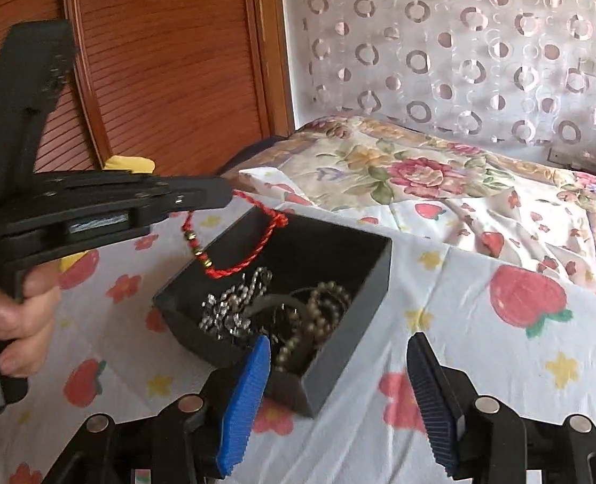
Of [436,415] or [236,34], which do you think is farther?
[236,34]

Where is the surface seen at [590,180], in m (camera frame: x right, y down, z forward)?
(1.036, -0.247, 0.820)

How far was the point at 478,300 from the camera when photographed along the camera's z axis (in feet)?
0.78

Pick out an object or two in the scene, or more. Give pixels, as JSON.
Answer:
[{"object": "silver chain", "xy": [228, 311]}]

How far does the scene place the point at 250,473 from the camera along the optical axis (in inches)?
6.36

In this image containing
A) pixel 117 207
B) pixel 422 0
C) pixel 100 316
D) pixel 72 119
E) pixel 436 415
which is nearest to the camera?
pixel 436 415

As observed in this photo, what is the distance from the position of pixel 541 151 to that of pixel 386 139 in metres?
1.11

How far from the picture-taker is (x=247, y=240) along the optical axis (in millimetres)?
285

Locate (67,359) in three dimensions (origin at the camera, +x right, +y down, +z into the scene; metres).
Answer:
(-0.229, 0.108, 0.246)

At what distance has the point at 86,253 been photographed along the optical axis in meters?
0.39

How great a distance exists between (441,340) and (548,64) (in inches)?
73.35

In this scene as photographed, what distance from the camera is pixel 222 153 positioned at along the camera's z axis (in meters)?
1.17

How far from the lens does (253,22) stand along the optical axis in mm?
1054

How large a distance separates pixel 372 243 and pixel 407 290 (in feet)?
0.20

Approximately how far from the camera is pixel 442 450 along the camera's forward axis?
0.07 metres

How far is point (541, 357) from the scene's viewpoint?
7.18 inches

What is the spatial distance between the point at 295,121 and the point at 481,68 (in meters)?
1.37

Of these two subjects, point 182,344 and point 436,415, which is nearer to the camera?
point 436,415
